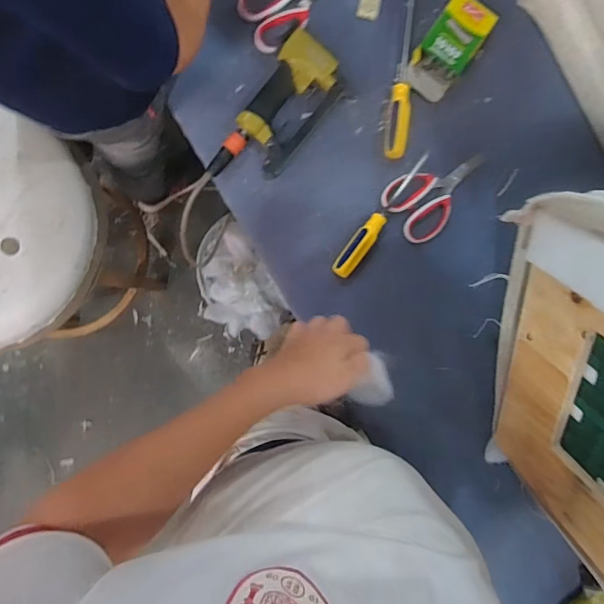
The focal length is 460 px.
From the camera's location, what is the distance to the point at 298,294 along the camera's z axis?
30.03 inches

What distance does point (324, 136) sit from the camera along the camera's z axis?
2.457 feet

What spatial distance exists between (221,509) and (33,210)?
62.7cm

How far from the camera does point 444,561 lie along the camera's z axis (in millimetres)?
399

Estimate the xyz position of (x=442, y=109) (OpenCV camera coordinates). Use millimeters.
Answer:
(237, -325, 781)

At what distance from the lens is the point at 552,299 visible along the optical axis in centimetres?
56.9

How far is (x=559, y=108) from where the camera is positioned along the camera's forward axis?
0.802 meters

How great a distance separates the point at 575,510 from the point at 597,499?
53 mm

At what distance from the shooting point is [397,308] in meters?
0.770

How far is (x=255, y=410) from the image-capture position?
46.3 cm

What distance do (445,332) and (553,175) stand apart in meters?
0.369

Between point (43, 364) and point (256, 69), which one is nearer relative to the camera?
point (256, 69)

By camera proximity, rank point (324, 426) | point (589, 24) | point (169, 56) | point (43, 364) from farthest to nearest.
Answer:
point (43, 364) > point (589, 24) > point (324, 426) > point (169, 56)

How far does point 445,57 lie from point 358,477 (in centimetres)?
65.9

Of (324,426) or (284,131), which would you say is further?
(284,131)

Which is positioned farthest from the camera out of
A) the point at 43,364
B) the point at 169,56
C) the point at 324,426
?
the point at 43,364

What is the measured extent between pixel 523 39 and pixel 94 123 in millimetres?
701

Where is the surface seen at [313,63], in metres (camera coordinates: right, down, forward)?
(0.018, -0.367, 0.709)

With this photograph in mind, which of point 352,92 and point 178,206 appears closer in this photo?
point 352,92

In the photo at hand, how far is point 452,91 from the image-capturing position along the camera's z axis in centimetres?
77.2

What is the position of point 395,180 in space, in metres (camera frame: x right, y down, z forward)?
(0.151, -0.197, 0.748)

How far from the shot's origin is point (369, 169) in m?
0.749

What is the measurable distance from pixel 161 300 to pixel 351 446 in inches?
45.69
